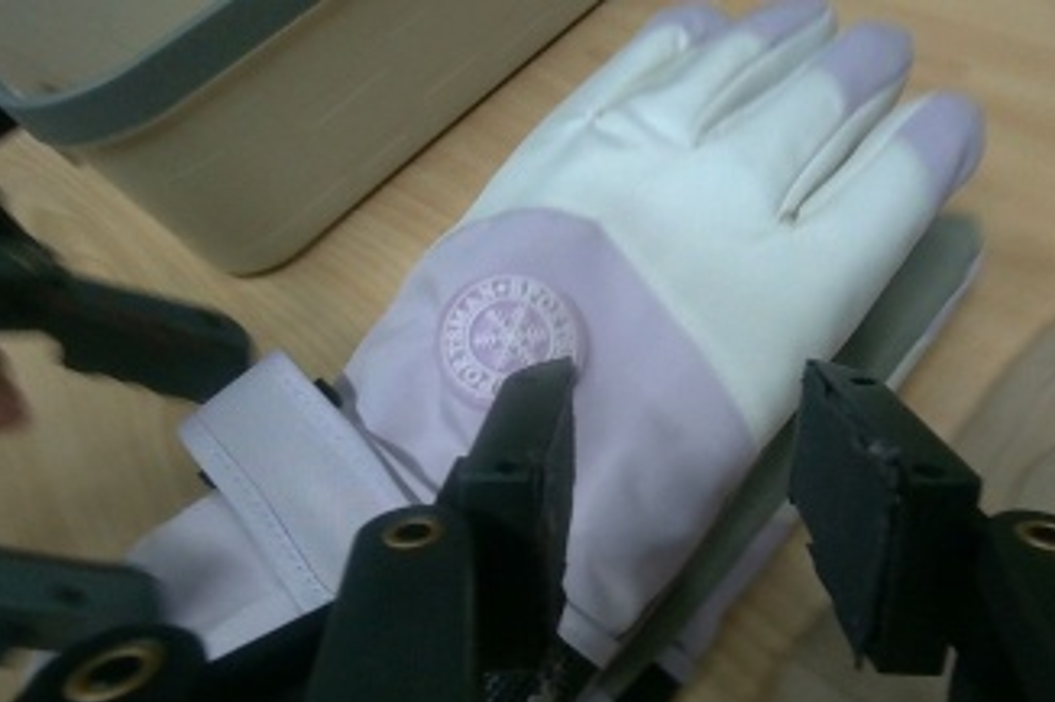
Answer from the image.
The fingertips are 3 inches off the work surface.
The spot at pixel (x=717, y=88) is 3 inches above the work surface.
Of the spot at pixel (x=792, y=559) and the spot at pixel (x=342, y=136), the spot at pixel (x=792, y=559) is lower.
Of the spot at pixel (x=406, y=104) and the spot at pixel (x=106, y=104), the spot at pixel (x=106, y=104) is higher.
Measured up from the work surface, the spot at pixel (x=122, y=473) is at 0 inches.
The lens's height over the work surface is 7 inches.
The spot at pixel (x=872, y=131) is 2 inches above the work surface.
